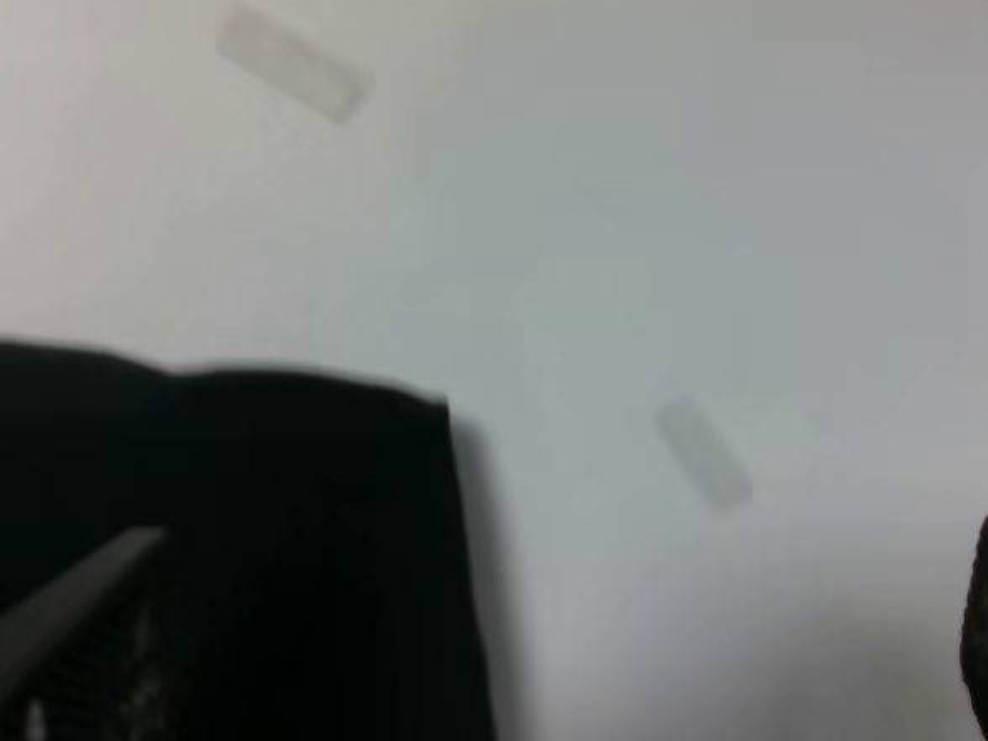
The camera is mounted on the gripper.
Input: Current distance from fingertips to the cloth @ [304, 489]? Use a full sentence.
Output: The distance from the fingertips to the cloth @ [304, 489] is 2.7 in.
